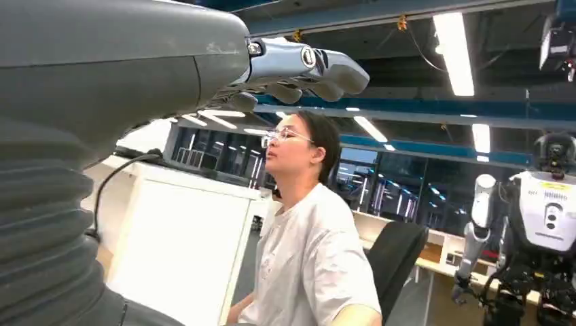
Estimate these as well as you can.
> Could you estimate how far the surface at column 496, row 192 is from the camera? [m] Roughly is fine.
I'd say 1.6 m.
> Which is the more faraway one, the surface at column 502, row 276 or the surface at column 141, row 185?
The surface at column 502, row 276 is further.
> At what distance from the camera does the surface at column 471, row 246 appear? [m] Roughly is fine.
I'd estimate 1.6 m.
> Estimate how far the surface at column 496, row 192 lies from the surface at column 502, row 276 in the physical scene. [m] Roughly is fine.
approx 0.4 m
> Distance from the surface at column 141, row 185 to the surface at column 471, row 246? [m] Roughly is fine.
I'd say 1.8 m.
